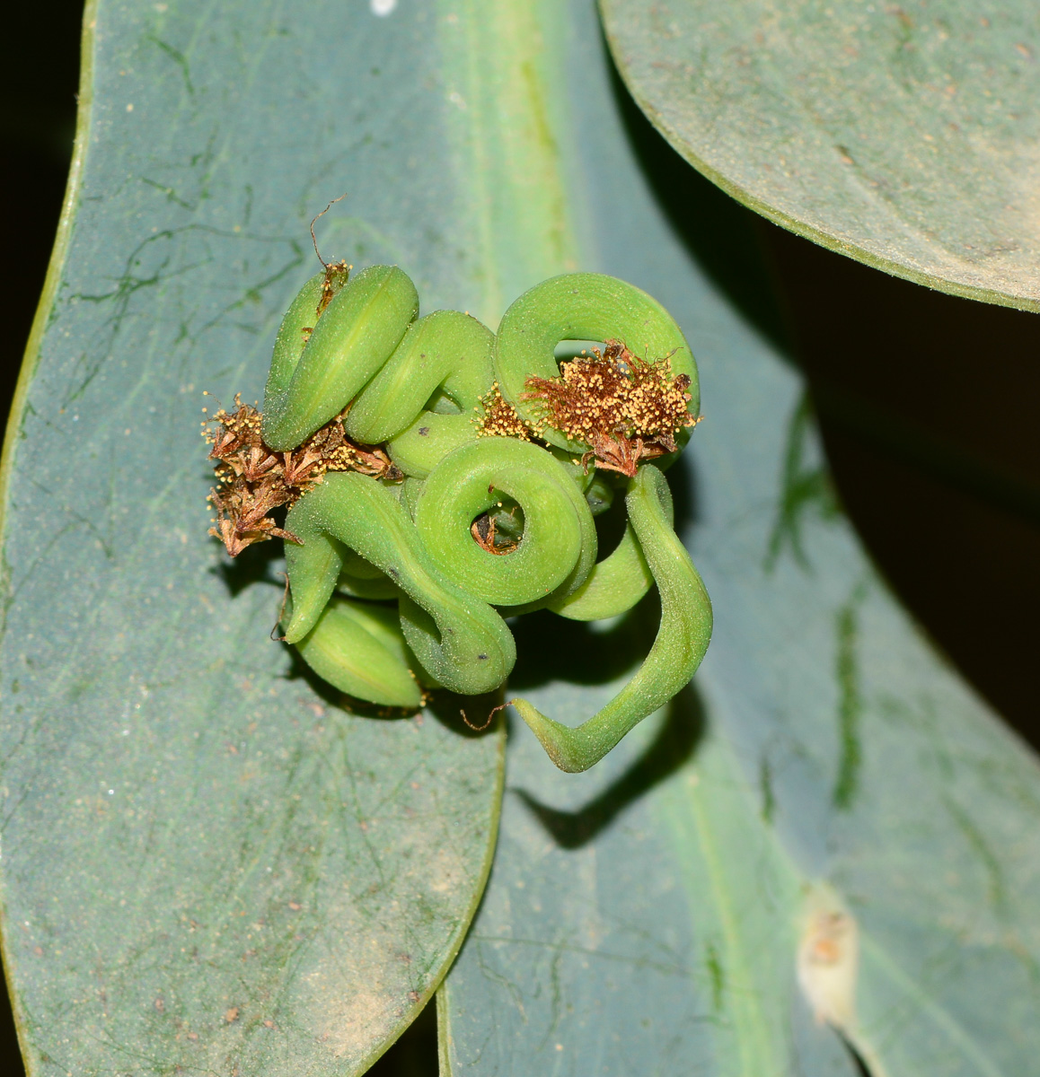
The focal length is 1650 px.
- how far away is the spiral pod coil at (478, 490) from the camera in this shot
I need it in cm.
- 6.5 centimetres.
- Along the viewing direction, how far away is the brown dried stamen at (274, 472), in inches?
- 2.6 inches.
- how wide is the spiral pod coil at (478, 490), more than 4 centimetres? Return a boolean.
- False
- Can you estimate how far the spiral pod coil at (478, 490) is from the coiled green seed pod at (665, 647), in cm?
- 1.0 centimetres.
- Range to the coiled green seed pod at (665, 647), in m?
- 0.065 metres.
